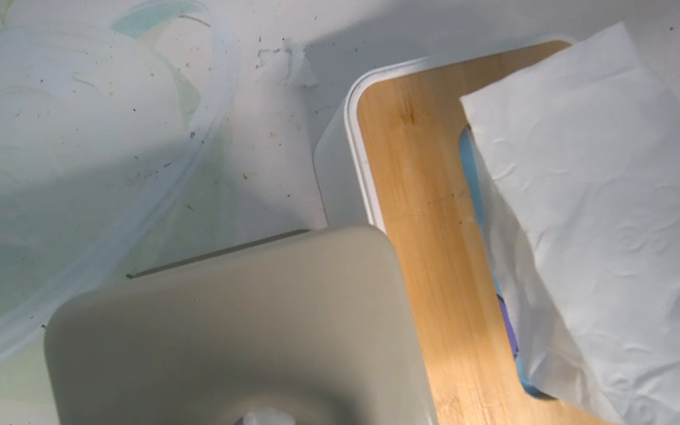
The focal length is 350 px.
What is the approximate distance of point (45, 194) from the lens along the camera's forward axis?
0.17 metres

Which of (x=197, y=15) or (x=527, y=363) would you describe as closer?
(x=527, y=363)

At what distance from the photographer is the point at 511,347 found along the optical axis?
0.533ft

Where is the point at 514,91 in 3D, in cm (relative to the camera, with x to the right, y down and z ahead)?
(5.5, -3.6, 13.4)

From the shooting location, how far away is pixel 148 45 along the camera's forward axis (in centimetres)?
19.4

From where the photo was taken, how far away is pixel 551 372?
0.15m

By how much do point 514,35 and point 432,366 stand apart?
0.21 m

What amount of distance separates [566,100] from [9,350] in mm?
262

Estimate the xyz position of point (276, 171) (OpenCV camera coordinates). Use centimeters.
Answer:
(-3.9, -2.1, 20.5)

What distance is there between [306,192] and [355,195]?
0.187 feet

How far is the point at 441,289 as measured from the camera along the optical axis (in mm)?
154

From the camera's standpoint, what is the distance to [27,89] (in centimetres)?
17.1

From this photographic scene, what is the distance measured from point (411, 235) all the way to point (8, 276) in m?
0.20

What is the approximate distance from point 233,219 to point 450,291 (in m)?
0.12

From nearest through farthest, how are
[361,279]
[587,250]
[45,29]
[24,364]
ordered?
1. [361,279]
2. [587,250]
3. [24,364]
4. [45,29]

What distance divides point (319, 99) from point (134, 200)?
12.1 cm

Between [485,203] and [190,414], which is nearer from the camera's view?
[190,414]

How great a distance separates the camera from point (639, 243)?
12.3 cm

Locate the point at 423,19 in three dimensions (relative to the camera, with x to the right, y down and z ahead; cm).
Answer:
(4.8, -11.1, 24.7)

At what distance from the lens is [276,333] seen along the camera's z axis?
91mm

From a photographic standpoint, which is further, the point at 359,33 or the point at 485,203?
the point at 359,33

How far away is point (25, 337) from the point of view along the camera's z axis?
15.2 centimetres

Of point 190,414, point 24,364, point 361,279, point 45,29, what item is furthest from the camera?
point 45,29
